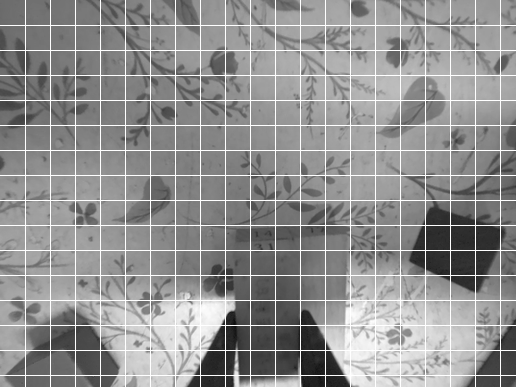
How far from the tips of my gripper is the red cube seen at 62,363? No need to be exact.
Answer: 9 centimeters
